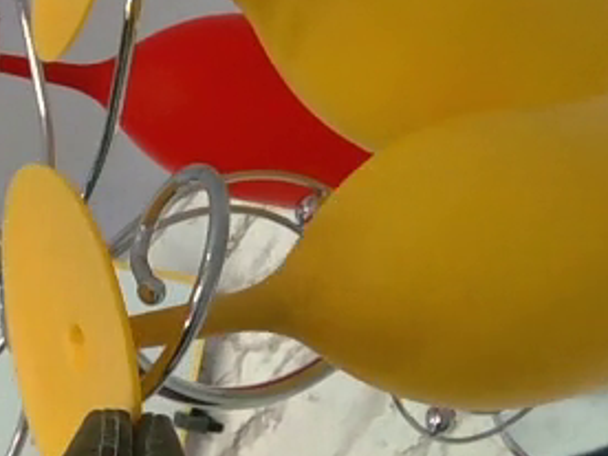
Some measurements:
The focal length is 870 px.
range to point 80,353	168 mm
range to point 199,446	738 mm
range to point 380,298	196 mm
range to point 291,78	276 mm
